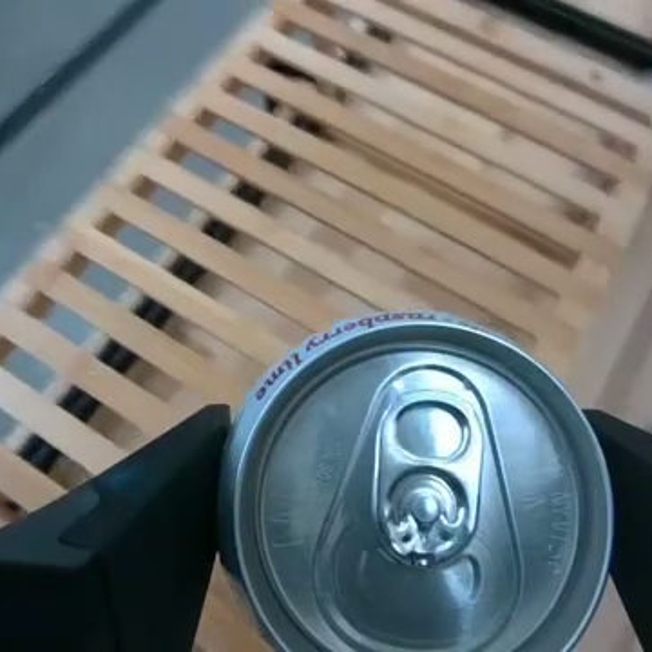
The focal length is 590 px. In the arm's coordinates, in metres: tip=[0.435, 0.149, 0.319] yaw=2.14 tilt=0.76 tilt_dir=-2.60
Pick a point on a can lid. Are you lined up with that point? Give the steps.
Can lid: at (415, 486)
Where the gripper would land if lowered straight down: (405, 433)
Error right in the image ~ -0.001 m
Error up in the image ~ -0.012 m
Image right, in the arm's axes = (cos(yaw), sin(yaw)) = (cos(2.14), sin(2.14)) = (-0.539, 0.842)
Image up, in the arm's axes = (-sin(yaw), cos(yaw)) = (-0.842, -0.539)
Move = error right * image right + error up * image up = -0.001 * (-0.539, 0.842) + (-0.012) * (-0.842, -0.539) = (0.011, 0.006) m
Target = tip + move = (0.435, 0.149) + (0.011, 0.006) = (0.446, 0.155) m
Length of the move = sqrt(0.011**2 + 0.006**2) = 0.013 m
Lined up (within 0.02 m)? 0.013 < 0.02, so yes
